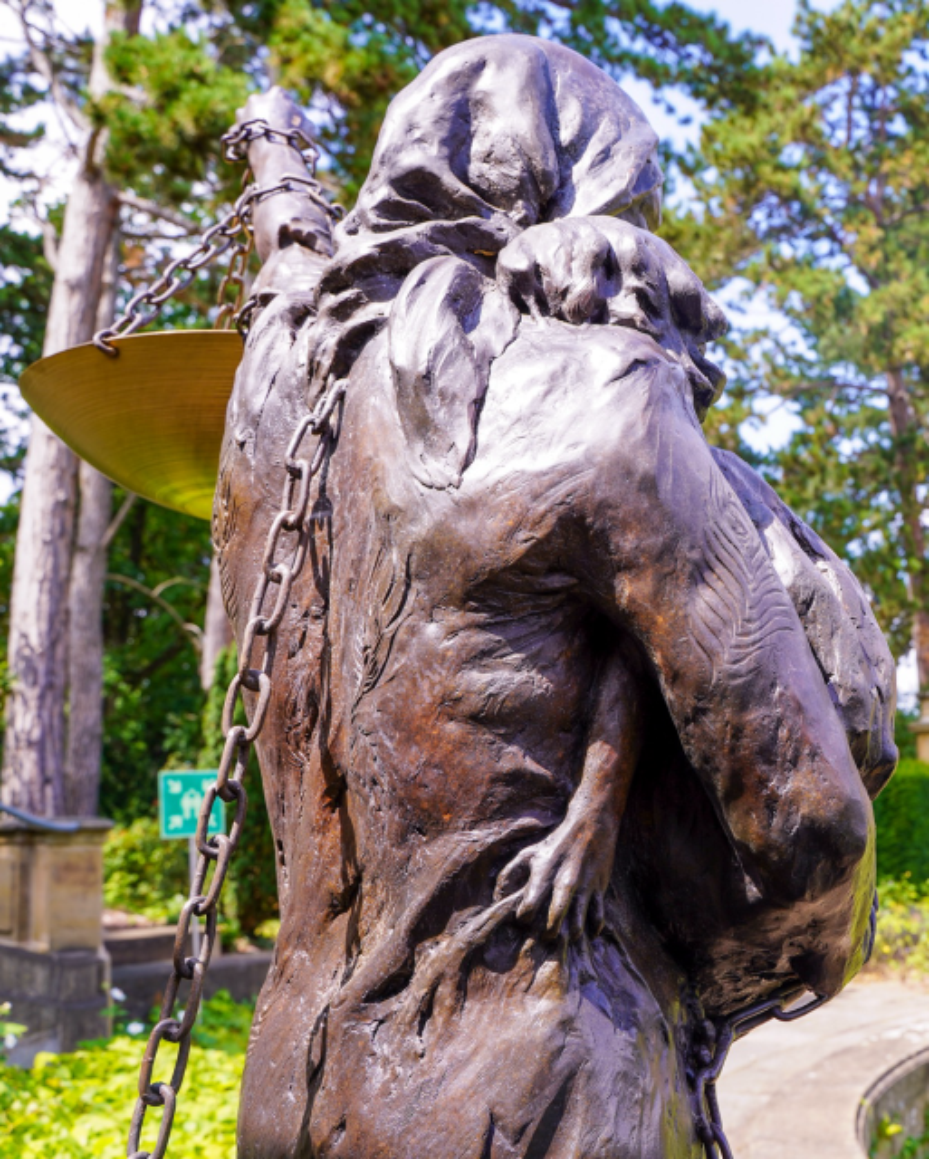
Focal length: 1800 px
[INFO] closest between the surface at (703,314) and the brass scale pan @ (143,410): surface at (703,314)
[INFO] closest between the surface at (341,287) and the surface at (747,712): surface at (747,712)
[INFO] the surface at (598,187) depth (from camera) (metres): 1.72
